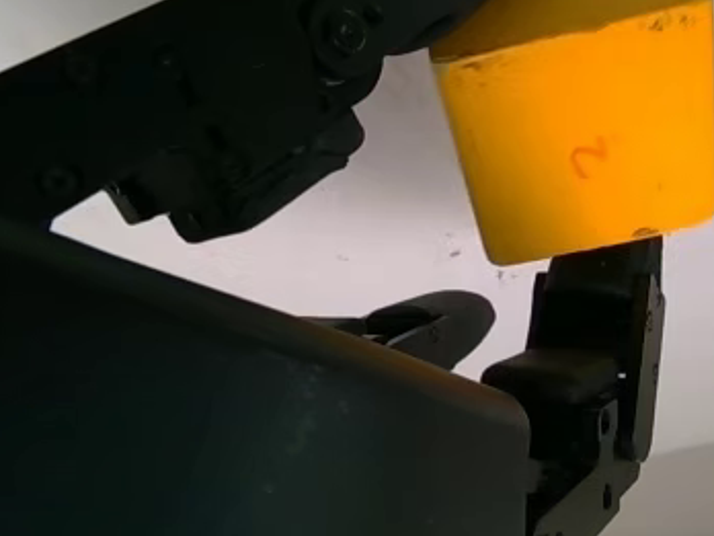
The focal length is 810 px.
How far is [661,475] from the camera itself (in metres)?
0.697

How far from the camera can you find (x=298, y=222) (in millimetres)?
286

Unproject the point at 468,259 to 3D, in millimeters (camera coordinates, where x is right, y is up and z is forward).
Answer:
(46, 3, 326)

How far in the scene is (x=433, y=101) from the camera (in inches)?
9.23

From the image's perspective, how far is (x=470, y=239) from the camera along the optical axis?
31.1 centimetres

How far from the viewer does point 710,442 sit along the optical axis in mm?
707

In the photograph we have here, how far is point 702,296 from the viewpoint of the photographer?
0.395 m

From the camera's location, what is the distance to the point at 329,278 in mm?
328

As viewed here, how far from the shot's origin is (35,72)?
7.5 centimetres

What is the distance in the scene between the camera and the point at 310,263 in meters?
0.315
